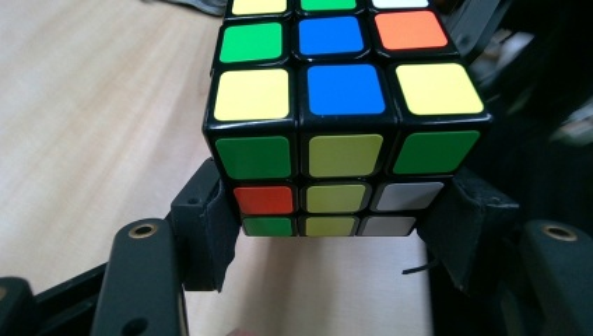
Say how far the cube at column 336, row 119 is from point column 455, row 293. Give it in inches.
4.7 inches.
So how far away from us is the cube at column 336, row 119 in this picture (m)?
0.058 metres.
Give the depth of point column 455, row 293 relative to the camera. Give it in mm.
134 millimetres.
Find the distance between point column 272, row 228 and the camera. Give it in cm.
9.4 centimetres.
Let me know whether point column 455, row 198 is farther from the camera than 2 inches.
Yes.
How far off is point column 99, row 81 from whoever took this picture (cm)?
17.6 centimetres.
